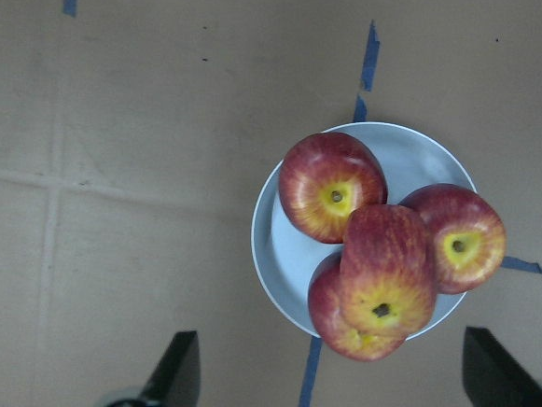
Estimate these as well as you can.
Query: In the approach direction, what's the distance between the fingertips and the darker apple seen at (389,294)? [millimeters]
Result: 67 mm
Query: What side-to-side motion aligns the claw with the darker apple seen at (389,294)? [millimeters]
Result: right 36 mm
